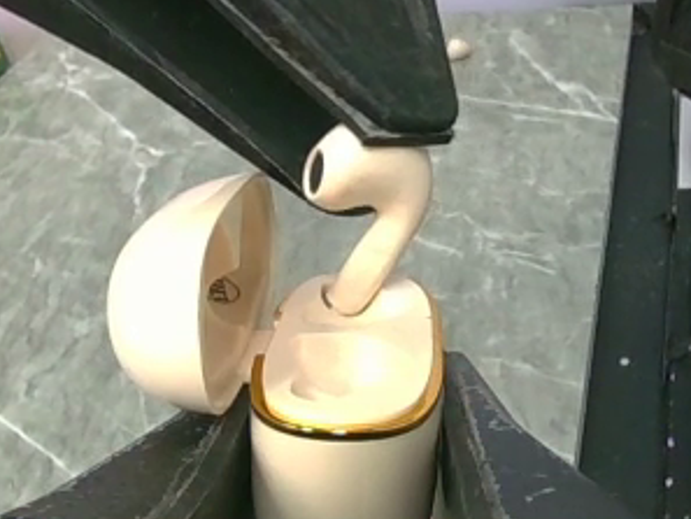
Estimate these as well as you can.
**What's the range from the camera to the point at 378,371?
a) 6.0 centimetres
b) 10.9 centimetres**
b) 10.9 centimetres

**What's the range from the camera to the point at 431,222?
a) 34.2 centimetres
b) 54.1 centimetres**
b) 54.1 centimetres

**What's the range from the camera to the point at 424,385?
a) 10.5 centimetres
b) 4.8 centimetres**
a) 10.5 centimetres

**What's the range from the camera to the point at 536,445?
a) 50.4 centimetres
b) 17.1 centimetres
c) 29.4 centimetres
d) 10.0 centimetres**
d) 10.0 centimetres

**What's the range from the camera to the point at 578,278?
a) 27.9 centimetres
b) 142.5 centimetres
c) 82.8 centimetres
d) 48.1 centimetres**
d) 48.1 centimetres

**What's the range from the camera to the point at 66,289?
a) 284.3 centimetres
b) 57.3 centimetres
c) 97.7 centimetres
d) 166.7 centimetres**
b) 57.3 centimetres

